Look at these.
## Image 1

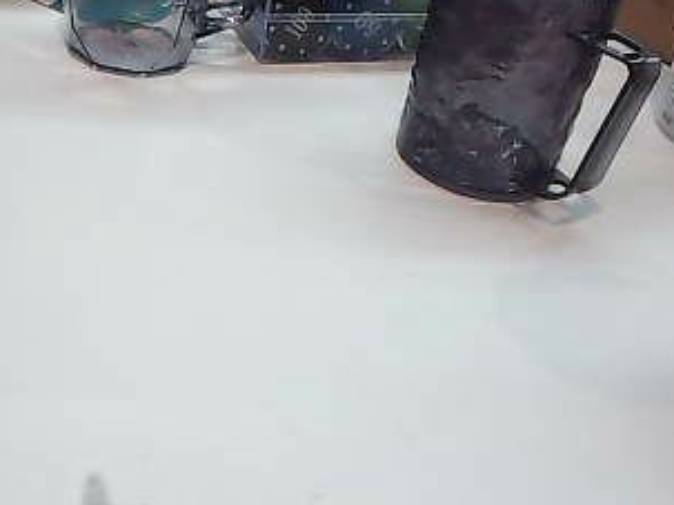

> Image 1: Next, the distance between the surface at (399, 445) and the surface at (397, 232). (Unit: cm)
11.5
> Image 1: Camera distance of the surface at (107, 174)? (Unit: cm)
40.1
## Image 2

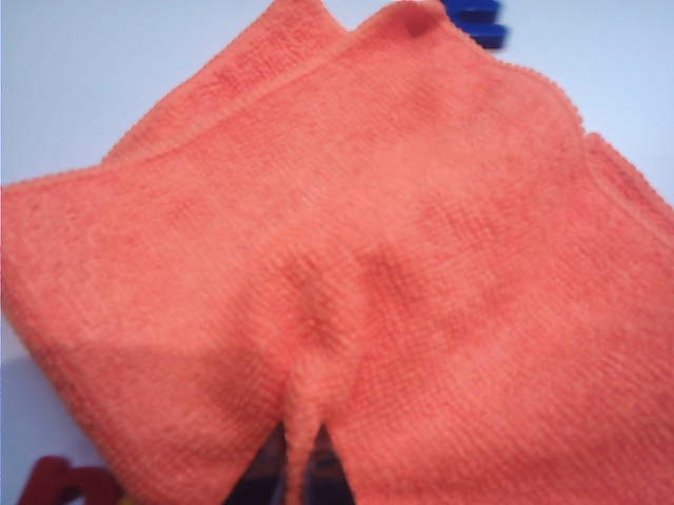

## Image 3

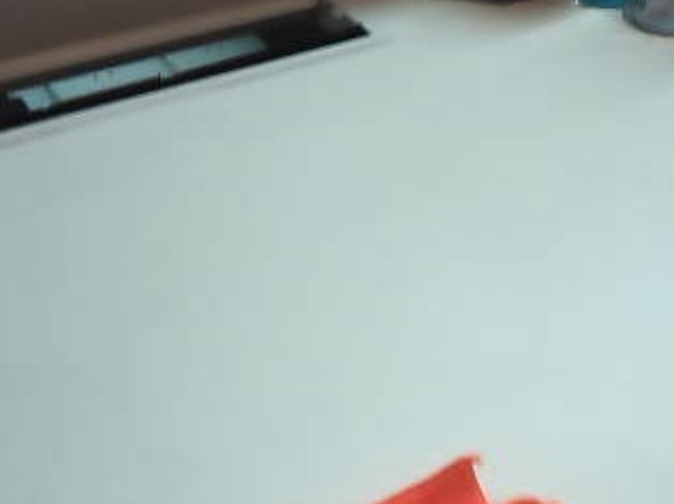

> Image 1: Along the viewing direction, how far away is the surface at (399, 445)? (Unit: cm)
31.6
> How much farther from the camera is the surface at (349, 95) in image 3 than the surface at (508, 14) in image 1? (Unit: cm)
23.1
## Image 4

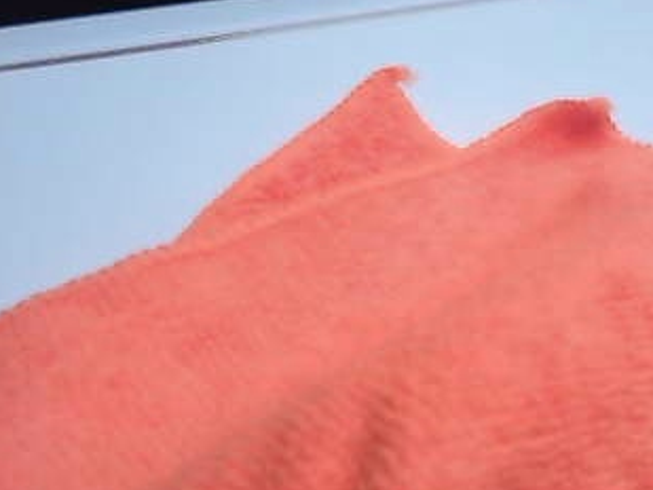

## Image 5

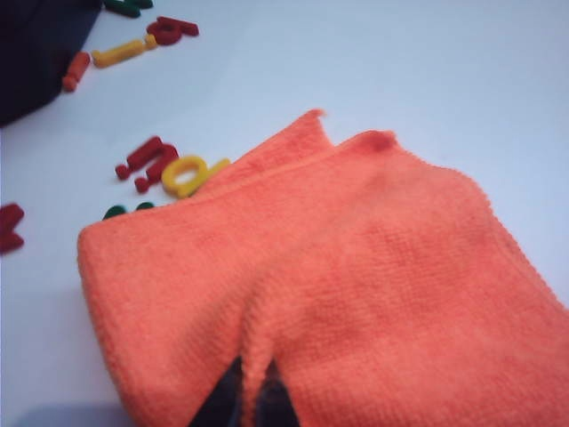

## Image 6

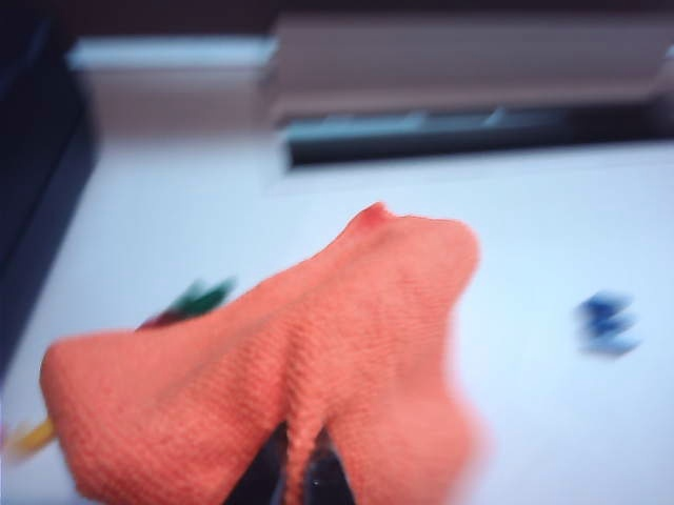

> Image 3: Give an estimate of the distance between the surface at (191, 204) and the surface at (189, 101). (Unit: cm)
10.8
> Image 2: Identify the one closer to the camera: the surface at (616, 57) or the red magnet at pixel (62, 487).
red magnet at pixel (62, 487)
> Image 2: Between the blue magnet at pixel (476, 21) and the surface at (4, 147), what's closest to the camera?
surface at (4, 147)
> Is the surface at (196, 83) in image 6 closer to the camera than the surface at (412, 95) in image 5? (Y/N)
N.
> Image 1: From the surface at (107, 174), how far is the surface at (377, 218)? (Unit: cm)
11.1
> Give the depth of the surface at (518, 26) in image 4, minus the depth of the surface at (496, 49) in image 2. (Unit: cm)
6.8
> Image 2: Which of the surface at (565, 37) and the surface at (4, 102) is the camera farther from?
surface at (565, 37)
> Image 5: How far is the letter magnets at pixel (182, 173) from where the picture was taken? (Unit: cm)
20.4
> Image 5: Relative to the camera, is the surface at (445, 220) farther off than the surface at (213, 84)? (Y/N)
N.
